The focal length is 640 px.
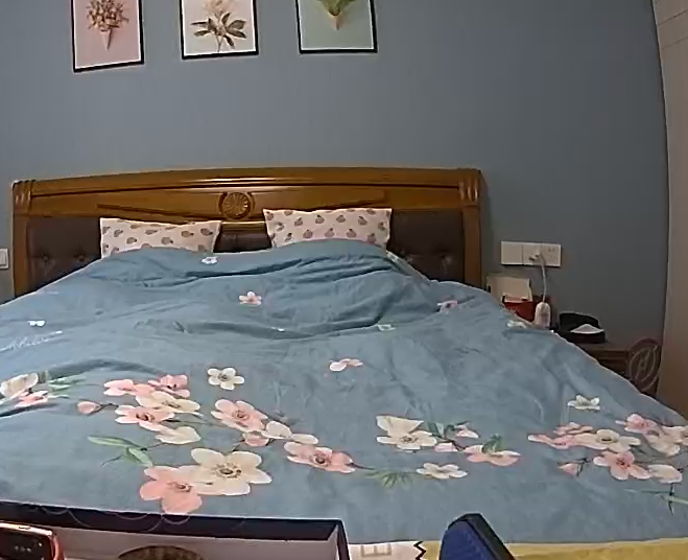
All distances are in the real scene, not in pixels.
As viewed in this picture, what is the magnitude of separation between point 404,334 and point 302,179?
3.307ft

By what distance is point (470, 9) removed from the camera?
93.50 inches

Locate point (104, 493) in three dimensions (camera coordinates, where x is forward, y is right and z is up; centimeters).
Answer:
(54.9, -22.0, -20.1)

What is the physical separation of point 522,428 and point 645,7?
228.7cm

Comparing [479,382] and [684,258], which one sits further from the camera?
[684,258]

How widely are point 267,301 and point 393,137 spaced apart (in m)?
0.941

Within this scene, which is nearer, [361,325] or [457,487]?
[457,487]

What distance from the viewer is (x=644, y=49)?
7.879 ft

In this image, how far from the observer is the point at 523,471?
737 millimetres

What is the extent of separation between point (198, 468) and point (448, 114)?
6.701ft

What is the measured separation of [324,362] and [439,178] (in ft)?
4.297

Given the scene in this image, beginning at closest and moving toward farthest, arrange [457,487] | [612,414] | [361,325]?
[457,487] < [612,414] < [361,325]

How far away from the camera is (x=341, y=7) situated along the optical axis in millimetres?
2358

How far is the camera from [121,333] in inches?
46.55

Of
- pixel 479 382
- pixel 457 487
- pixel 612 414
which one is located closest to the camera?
pixel 457 487

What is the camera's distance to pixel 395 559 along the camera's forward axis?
0.365m

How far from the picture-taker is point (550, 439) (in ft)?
2.828

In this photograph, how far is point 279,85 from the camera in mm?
2379

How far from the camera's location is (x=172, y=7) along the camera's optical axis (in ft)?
7.656

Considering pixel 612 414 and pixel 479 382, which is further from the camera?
pixel 479 382

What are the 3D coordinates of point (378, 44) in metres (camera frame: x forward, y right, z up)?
(2.378, 0.169, 0.904)

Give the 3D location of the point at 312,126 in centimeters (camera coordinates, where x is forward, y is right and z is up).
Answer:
(240.1, -10.2, 58.0)

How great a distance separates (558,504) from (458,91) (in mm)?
2023
